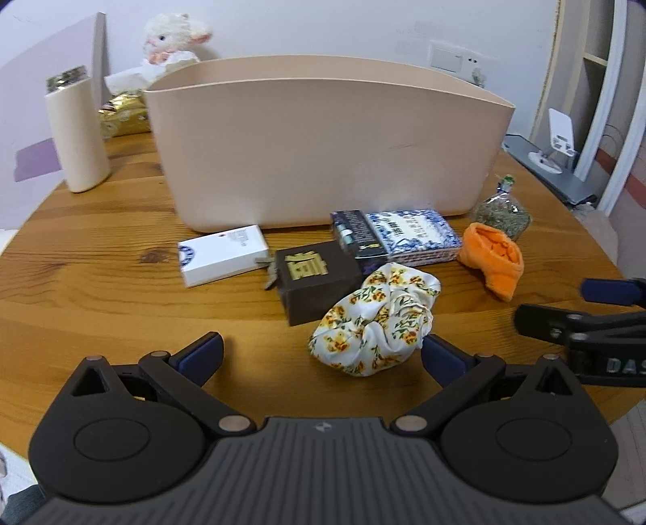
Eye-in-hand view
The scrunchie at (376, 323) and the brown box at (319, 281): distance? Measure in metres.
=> 0.037
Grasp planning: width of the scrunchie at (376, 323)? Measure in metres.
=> 0.045
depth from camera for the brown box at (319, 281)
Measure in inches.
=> 6.2
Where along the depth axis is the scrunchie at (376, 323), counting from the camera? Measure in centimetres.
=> 14.6
